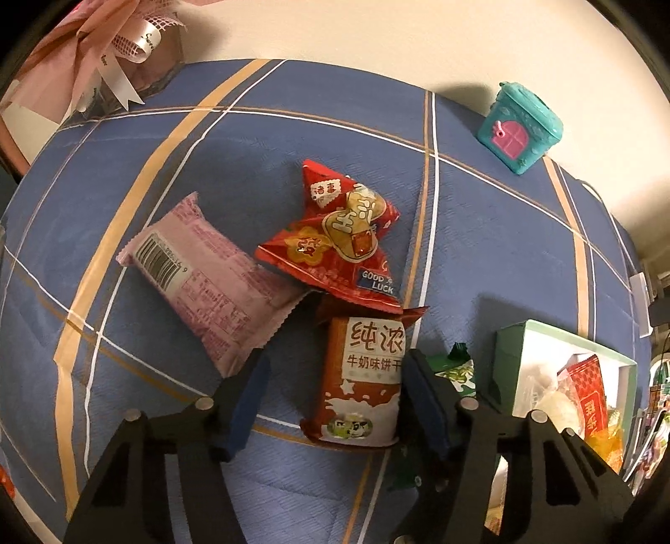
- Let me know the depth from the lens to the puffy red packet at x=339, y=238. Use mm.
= 117
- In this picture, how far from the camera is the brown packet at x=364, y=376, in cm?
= 11.2
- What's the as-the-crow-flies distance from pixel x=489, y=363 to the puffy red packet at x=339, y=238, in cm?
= 12.9
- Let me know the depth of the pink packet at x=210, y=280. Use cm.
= 11.0
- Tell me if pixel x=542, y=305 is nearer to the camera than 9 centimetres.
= No.
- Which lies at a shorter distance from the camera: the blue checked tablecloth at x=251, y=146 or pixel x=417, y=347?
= pixel x=417, y=347
